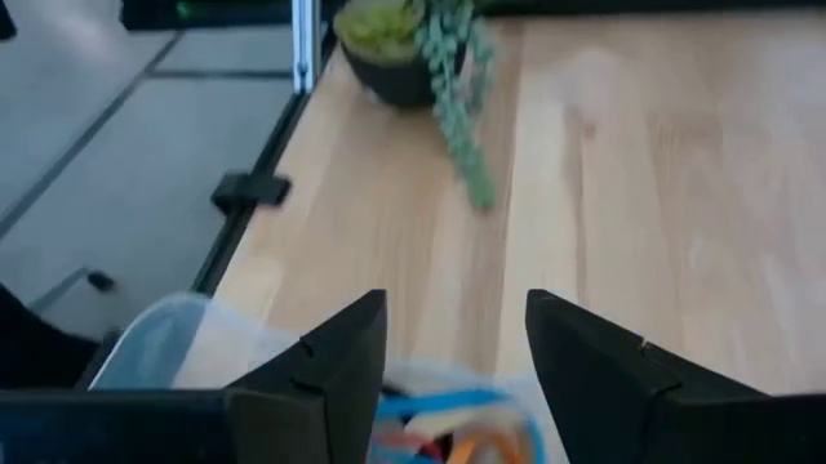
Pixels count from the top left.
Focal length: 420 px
tool-frame move to the potted plant at <408, 39>: Left 1.6 centimeters, up 8.1 centimeters, forward 21.9 centimeters.
